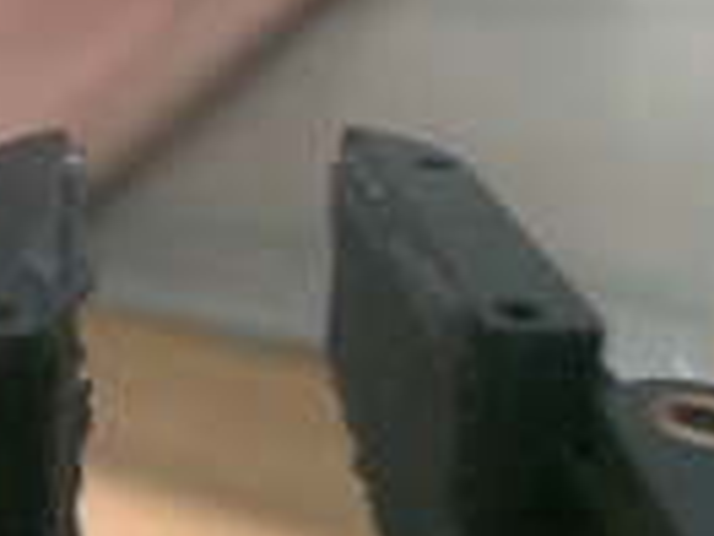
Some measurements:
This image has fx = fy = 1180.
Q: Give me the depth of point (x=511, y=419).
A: The camera is 79 mm from point (x=511, y=419).
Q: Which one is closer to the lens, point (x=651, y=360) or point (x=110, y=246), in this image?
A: Point (x=651, y=360), I think.
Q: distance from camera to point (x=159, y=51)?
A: Roughly 322 mm from the viewpoint.
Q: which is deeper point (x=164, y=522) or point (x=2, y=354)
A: Farther: point (x=164, y=522)
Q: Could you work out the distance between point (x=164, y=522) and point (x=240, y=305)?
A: 58 mm
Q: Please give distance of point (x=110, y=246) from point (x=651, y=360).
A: 136 mm or so.
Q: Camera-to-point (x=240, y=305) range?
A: Point (x=240, y=305) sits about 287 mm away.
